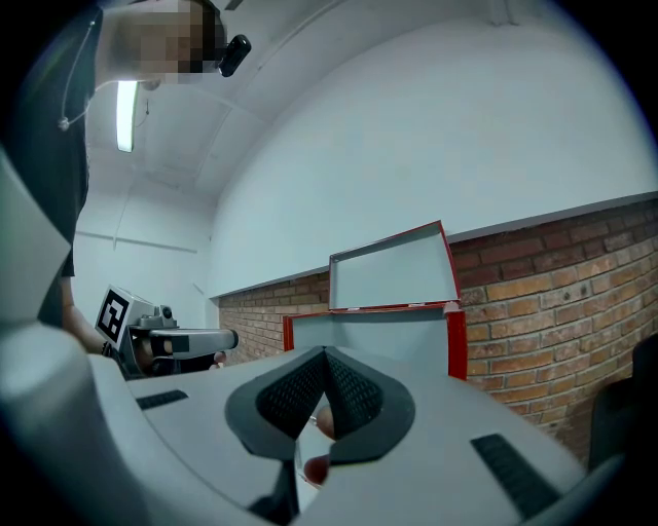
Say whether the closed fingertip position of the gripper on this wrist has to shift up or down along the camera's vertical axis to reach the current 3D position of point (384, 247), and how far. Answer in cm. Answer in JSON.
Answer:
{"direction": "up", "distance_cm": 10.3}

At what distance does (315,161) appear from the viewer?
0.717 m

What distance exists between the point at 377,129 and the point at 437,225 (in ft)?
1.602

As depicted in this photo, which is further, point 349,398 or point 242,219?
point 242,219

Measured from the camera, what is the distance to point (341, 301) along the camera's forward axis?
48.2 cm

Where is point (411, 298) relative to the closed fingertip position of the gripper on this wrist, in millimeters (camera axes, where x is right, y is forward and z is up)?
(211, 245, -30)

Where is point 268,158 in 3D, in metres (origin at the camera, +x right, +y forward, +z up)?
(-0.497, 1.098, 0.881)

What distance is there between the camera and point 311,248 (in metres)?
0.652

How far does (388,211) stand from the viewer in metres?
0.457

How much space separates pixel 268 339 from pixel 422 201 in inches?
46.87

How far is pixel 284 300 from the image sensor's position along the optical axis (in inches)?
37.34

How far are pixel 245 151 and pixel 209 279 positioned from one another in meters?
1.754

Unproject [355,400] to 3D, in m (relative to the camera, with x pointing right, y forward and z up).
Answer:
(0.015, 0.073, -0.079)

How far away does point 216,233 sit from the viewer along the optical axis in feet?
6.046

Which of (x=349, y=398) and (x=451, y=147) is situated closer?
(x=349, y=398)

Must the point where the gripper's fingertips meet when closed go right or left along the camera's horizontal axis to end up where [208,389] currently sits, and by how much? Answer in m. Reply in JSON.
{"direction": "left", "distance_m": 0.043}

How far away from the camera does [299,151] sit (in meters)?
0.824

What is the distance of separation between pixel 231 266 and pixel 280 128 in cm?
131.8

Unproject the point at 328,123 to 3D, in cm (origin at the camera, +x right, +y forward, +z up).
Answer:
(-0.2, 69.9, 79.5)

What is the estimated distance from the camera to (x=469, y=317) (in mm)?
375

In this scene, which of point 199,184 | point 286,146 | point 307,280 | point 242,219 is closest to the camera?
point 307,280

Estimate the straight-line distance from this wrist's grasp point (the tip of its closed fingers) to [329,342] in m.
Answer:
0.343

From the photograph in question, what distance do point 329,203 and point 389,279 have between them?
0.396 metres

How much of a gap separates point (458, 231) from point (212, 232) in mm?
2801

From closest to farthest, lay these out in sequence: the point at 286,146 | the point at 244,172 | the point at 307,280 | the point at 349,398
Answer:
1. the point at 349,398
2. the point at 307,280
3. the point at 286,146
4. the point at 244,172

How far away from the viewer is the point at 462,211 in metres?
0.322

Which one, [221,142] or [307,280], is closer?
[307,280]
